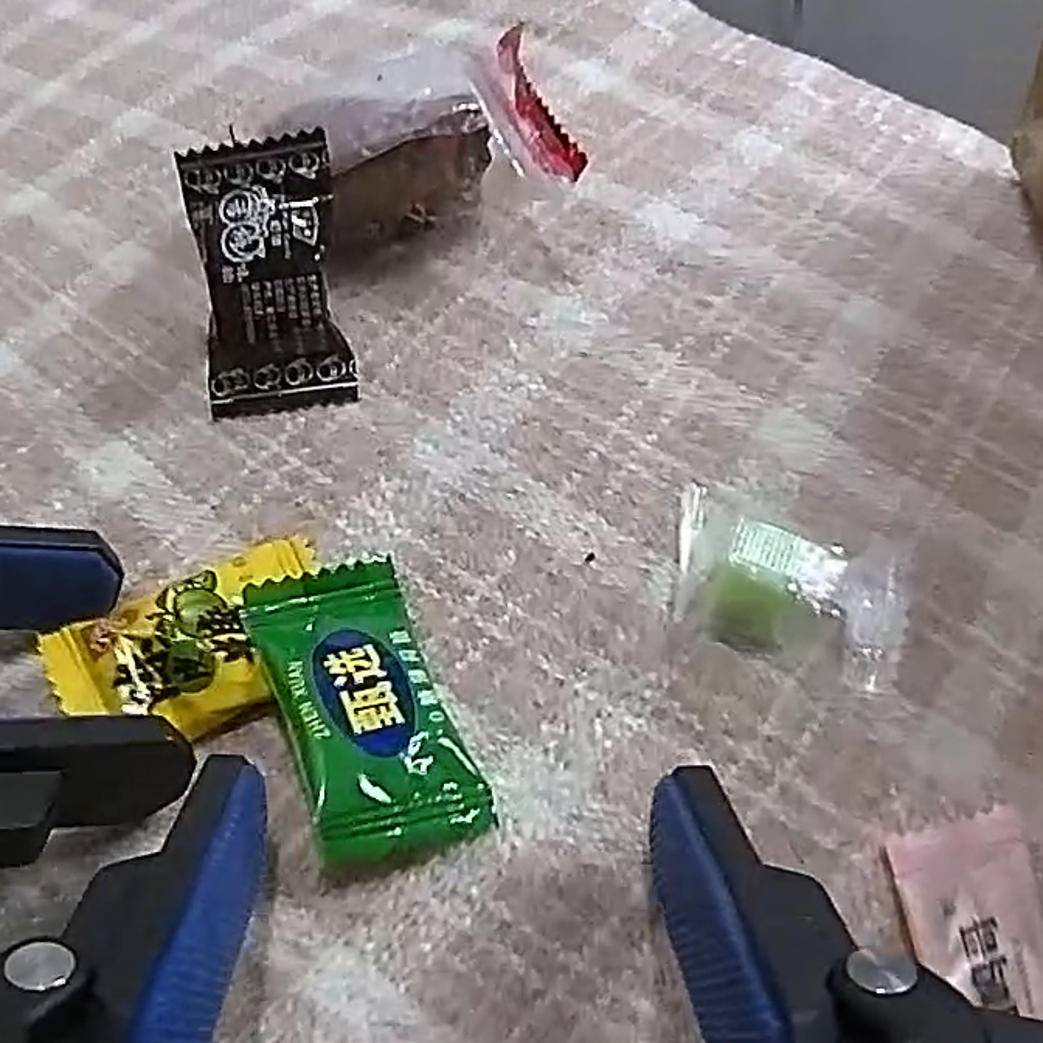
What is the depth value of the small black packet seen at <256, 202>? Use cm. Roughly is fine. Looks like 16 cm.
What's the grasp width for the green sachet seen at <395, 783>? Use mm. Looks like 22 mm.
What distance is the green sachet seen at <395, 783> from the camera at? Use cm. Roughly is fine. I'd say 13 cm.
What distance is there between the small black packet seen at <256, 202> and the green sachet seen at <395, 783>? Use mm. roughly 104 mm
